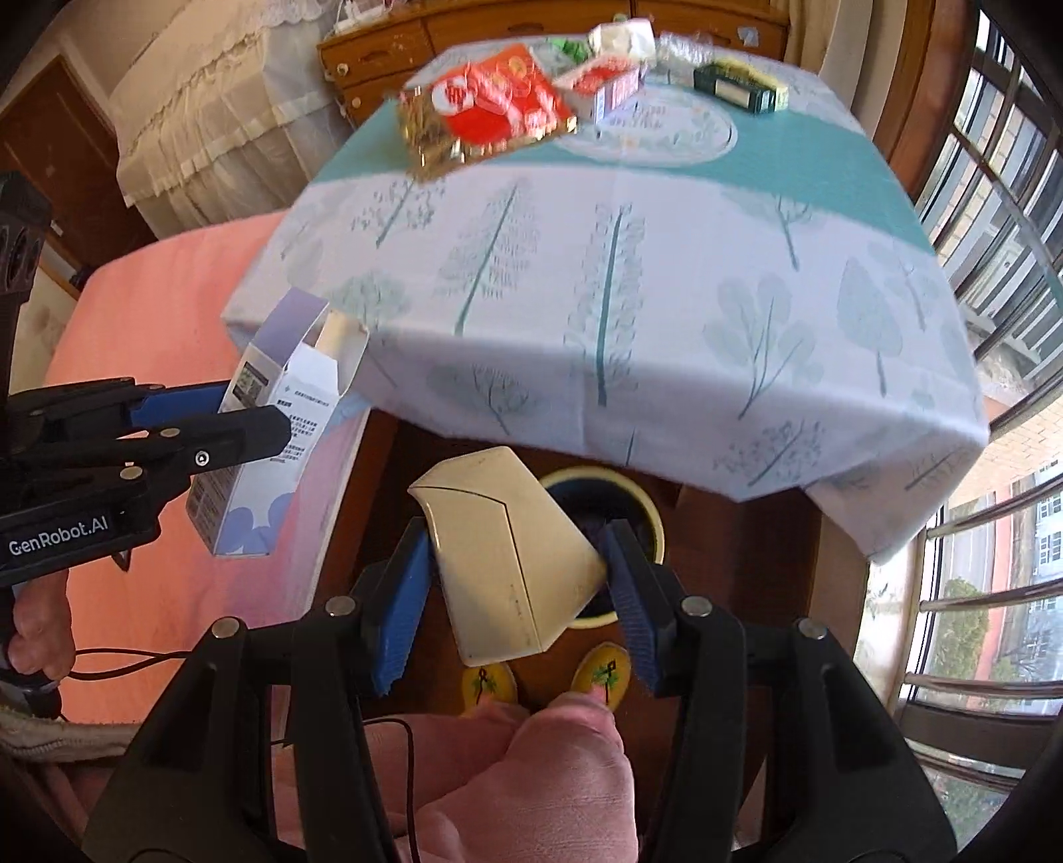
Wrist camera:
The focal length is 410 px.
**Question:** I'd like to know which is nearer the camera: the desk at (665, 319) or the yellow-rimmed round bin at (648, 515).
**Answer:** the desk

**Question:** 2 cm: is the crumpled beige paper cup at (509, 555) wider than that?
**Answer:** yes

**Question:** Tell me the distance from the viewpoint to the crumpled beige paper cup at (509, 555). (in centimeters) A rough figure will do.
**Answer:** 11 cm

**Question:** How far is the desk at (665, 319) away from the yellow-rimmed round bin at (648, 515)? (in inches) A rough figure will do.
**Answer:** 17 in

